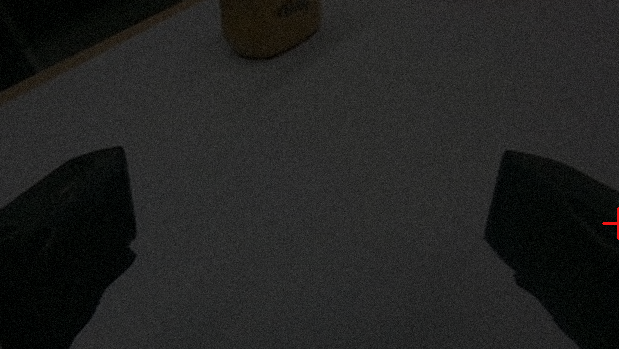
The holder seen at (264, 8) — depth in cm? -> 30
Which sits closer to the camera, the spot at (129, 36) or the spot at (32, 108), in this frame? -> spot at (32, 108)
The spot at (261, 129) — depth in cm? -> 26
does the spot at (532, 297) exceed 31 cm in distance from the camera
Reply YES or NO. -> NO.
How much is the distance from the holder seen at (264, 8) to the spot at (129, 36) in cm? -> 24
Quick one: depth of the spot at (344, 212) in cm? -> 19
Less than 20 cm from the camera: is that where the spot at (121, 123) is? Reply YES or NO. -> NO.
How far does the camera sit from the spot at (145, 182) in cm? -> 23
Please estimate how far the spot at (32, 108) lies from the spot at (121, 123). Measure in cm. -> 12
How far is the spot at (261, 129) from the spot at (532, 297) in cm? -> 17
